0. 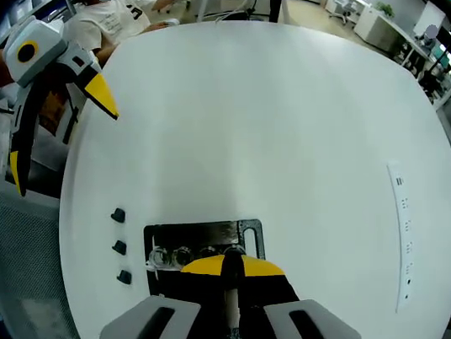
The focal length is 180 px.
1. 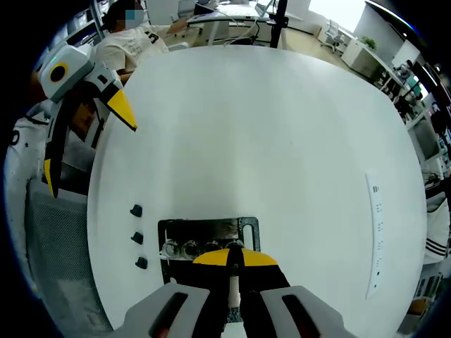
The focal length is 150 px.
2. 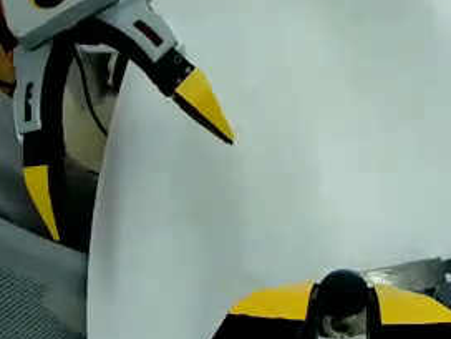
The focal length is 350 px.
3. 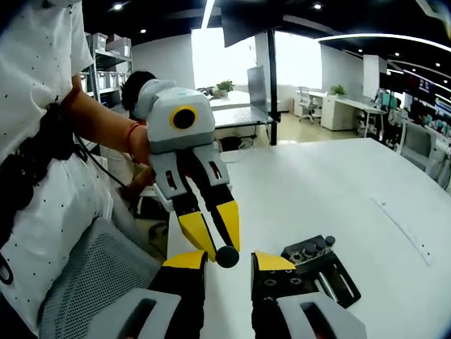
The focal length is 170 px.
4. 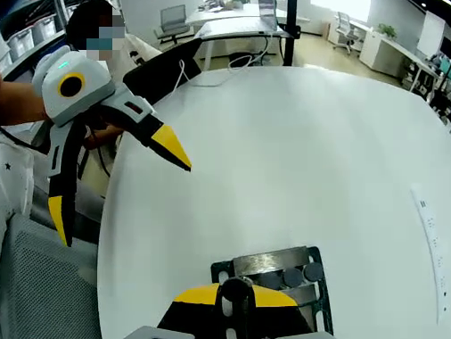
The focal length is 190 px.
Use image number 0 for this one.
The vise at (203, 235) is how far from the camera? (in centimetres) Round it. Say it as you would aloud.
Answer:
Fifteen centimetres.
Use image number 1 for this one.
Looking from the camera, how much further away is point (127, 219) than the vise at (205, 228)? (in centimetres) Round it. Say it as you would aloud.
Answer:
Four centimetres.
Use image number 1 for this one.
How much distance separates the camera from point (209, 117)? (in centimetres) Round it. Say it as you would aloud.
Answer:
Twenty-five centimetres.
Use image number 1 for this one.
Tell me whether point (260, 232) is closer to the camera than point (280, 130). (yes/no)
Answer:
Yes.
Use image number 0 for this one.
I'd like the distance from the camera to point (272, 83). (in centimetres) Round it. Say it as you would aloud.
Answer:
Twenty-eight centimetres.
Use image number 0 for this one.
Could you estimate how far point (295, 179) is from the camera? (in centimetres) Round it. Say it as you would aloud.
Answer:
Twenty-two centimetres.
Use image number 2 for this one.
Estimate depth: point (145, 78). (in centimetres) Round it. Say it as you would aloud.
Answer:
Forty-one centimetres.
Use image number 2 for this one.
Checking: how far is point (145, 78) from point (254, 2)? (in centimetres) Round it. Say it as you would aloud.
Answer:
Eighteen centimetres.
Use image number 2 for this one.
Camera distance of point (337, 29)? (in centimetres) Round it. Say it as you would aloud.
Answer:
Thirty-seven centimetres.
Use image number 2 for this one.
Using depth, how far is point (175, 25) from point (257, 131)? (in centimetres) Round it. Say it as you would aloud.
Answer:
Twenty-two centimetres.
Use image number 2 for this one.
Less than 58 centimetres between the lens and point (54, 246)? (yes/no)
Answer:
Yes.
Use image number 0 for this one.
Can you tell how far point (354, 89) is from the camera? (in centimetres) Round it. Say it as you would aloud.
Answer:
Twenty-nine centimetres.
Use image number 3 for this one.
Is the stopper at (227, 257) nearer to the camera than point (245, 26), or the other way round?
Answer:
The stopper at (227, 257).
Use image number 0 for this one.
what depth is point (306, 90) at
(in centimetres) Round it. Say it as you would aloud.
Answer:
Twenty-eight centimetres.
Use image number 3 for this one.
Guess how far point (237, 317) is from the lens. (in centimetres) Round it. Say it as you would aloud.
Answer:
Nineteen centimetres.
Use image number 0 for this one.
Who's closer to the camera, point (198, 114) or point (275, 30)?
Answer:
Point (198, 114).
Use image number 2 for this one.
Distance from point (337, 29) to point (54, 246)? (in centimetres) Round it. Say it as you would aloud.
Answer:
Thirty-nine centimetres.
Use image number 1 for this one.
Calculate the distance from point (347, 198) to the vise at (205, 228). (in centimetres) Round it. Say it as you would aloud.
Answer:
Twenty-five centimetres.
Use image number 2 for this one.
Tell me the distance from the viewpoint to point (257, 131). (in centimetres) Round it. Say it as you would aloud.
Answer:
Thirty-three centimetres.
